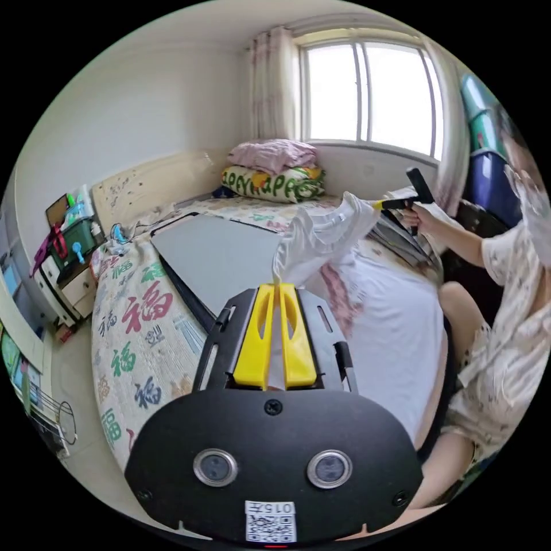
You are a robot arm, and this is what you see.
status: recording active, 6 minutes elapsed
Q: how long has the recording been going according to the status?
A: 6 minutes
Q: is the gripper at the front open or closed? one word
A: closed
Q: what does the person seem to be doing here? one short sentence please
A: they seem to be handling or folding white clothing on a bed using grippers.
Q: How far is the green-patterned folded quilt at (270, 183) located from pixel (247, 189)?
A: 12.2 inches
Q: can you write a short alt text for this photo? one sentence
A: a fisheye view of a bedroom where a black and yellow gripper reaches over a bed with a white garment on it.
